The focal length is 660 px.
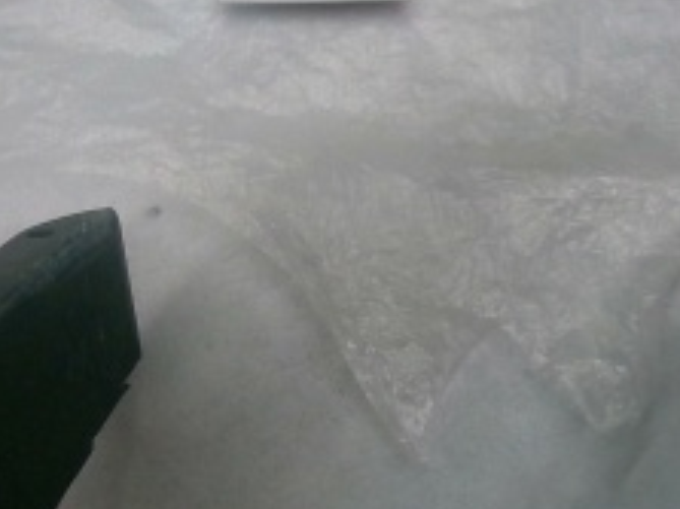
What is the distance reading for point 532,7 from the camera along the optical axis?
0.12m

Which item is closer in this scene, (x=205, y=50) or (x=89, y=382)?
(x=89, y=382)

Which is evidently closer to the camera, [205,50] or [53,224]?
[53,224]

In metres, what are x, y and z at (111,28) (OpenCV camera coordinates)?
(-0.040, -0.040, 0.121)

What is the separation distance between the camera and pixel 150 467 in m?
0.09

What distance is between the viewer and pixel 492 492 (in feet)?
0.29

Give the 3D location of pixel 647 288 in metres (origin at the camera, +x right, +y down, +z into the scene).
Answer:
(0.048, 0.005, 0.099)

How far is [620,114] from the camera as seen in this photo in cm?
11.2

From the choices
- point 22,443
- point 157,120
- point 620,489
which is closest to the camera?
point 22,443

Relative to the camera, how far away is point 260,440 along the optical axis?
0.298 ft

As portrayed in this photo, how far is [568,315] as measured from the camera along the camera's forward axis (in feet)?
0.32

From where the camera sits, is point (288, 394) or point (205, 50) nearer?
point (288, 394)

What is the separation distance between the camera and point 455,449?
90mm

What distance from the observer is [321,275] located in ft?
0.33

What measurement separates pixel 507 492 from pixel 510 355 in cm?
1.9

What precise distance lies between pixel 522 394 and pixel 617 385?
1.4 centimetres

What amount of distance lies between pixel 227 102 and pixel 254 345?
4.3cm

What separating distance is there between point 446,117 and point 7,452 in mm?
81

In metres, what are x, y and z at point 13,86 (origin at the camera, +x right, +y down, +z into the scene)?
(-0.055, -0.028, 0.116)

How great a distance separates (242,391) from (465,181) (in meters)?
0.05

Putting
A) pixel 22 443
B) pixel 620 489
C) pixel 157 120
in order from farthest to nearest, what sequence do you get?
pixel 157 120 → pixel 620 489 → pixel 22 443

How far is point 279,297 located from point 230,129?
3.1 centimetres

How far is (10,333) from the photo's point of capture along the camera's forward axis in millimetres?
65
